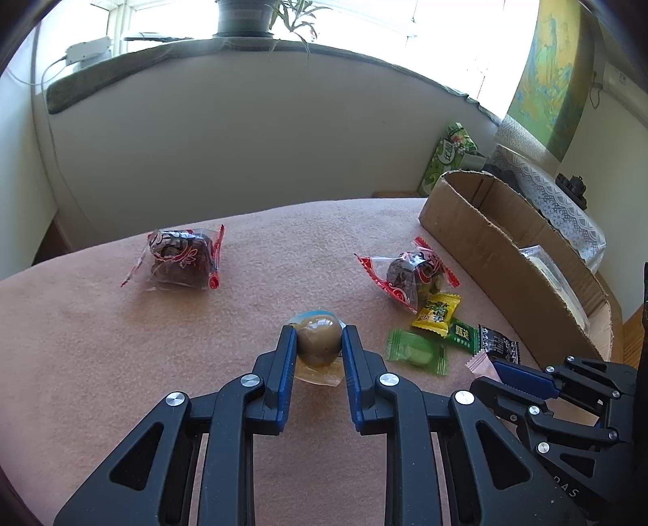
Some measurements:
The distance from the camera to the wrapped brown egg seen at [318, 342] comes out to 11.6 centimetres.
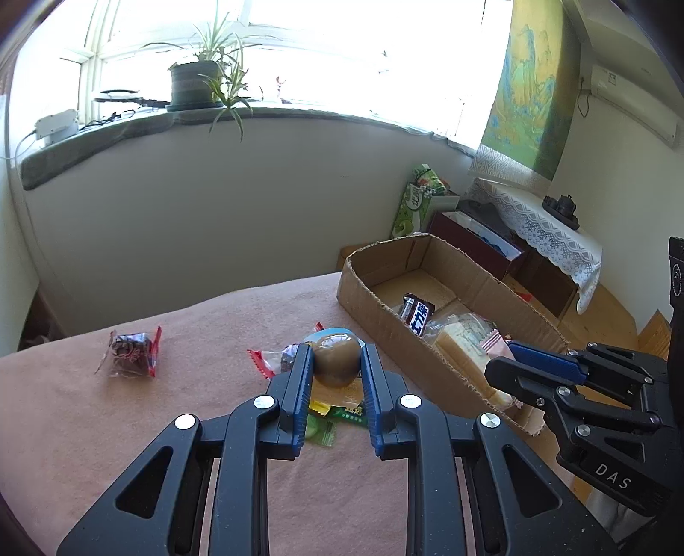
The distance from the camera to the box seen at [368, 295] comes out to 24.2 centimetres.
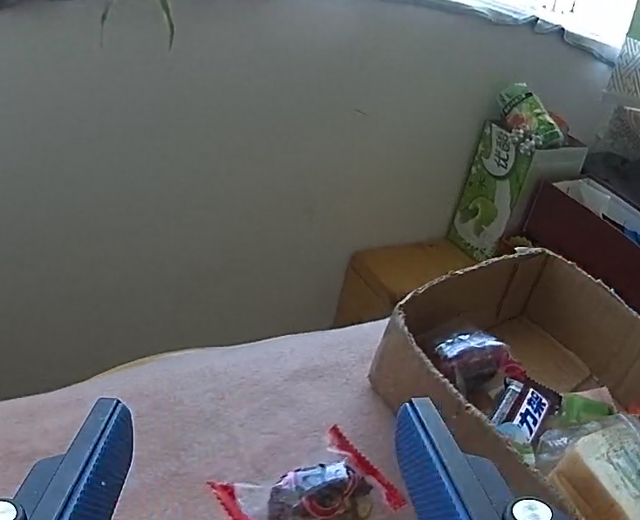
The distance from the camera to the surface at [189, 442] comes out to 26.3 centimetres.
